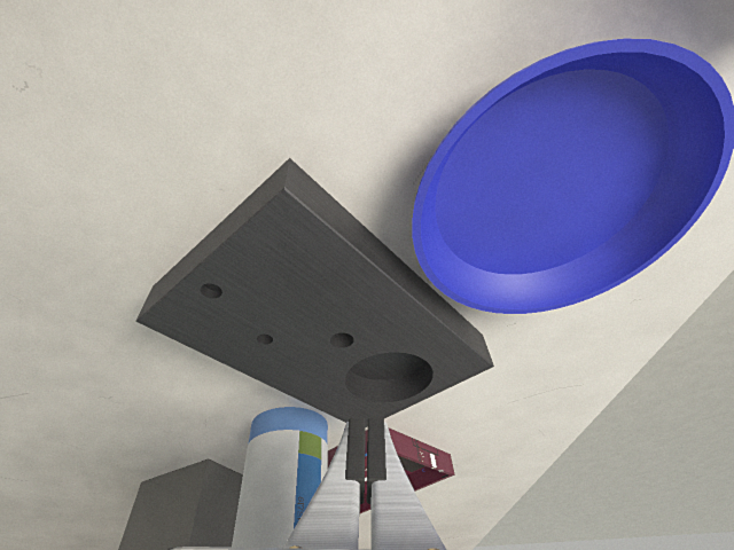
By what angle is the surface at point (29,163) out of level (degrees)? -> 0
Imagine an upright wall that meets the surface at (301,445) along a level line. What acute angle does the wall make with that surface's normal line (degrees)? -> 90
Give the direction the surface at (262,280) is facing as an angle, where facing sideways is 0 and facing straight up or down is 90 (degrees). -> 90
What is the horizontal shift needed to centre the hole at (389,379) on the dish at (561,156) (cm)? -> 11.0
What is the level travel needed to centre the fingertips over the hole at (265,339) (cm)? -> 4.4
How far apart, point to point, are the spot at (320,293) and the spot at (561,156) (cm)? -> 10.0
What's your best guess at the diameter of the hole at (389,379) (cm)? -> 4.4
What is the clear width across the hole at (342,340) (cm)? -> 1.1
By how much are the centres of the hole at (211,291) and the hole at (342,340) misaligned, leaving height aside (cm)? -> 5.8
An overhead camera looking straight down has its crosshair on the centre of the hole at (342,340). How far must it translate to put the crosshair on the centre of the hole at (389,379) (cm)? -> 3.9
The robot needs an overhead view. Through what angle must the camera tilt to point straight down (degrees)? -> 42
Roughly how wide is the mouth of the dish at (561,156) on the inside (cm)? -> 9.9
